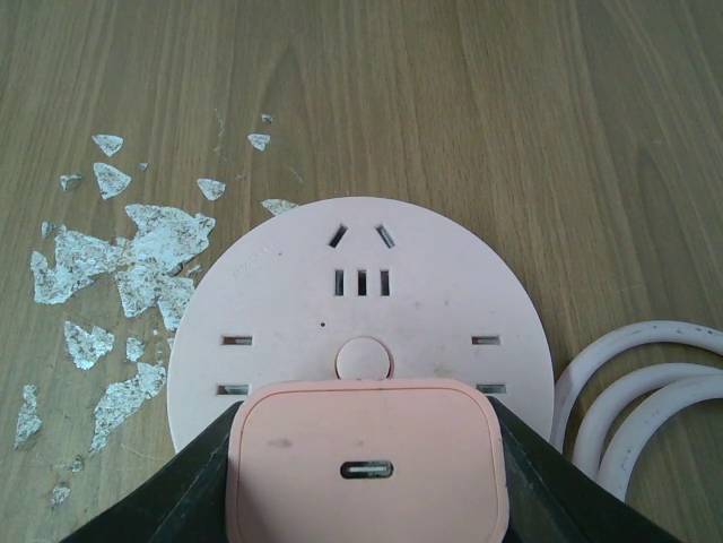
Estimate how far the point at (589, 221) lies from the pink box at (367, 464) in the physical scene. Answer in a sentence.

The Euclidean distance from the pink box at (367, 464) to the point at (589, 221) measures 13.7 centimeters.

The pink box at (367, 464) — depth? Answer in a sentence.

Measured from the camera, the pink box at (367, 464) is 7.1 centimeters away.

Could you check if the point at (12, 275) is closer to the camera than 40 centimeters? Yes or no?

Yes

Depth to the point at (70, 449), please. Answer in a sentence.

The depth of the point at (70, 449) is 13.1 centimeters.

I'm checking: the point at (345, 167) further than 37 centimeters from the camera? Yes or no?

No

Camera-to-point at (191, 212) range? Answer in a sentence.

The estimated depth of the point at (191, 212) from the camera is 16.2 centimeters.

